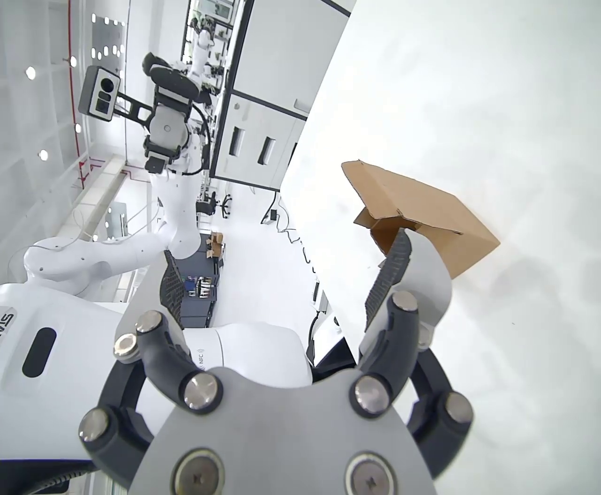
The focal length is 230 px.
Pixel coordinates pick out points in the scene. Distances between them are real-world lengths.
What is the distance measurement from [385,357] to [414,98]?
0.415 meters

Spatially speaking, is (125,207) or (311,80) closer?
(311,80)

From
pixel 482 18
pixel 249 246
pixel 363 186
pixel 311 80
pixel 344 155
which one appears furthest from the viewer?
pixel 249 246

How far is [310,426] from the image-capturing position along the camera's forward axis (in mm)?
51

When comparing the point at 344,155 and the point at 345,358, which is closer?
the point at 344,155

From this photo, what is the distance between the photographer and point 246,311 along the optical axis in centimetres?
315.9

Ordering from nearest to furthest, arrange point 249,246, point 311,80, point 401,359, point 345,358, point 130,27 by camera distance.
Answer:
point 401,359 < point 311,80 < point 345,358 < point 249,246 < point 130,27

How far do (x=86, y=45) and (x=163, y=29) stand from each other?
67.95 inches

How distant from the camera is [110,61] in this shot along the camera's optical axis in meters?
4.810

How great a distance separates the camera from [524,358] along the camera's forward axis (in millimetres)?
191

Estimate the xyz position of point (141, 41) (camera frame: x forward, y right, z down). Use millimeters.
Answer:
(4690, -3304, -4418)

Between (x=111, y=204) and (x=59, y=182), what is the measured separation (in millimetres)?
1060

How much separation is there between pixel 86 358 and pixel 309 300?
1570mm

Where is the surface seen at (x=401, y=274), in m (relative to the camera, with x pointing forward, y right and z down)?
(0.081, 0.041, 0.013)

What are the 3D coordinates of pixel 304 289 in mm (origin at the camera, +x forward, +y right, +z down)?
(1862, 113, 424)

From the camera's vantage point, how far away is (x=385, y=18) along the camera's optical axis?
16.05 inches

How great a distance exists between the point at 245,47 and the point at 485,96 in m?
0.730

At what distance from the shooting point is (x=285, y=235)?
2.311 metres

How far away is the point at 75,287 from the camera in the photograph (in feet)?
1.388

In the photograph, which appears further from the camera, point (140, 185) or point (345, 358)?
point (140, 185)

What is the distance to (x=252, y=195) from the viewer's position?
138.70 inches

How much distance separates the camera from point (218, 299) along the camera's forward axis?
4.687 meters

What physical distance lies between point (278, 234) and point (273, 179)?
1470 mm
